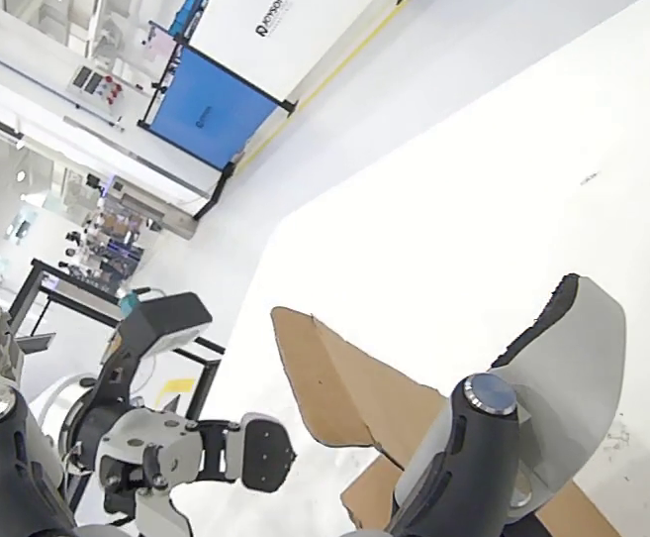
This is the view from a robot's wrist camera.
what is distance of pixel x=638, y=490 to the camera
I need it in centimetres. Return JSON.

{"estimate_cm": 23.2}

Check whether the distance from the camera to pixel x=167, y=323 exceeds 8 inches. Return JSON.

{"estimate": true}

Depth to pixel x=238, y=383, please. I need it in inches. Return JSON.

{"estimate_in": 26.1}

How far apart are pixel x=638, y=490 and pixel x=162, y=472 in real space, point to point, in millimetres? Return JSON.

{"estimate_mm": 268}

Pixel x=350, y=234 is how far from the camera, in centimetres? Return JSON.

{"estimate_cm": 58.6}

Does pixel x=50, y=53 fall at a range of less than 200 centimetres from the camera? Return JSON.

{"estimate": false}

